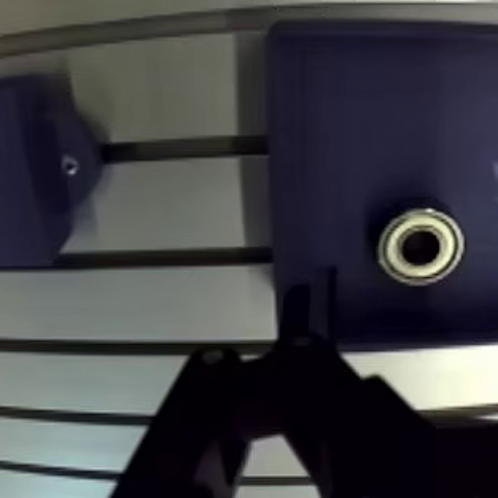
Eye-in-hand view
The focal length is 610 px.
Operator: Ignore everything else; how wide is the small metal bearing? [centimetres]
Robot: 3.4 cm or so.
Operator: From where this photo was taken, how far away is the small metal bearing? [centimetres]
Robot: Looks like 24.9 cm.
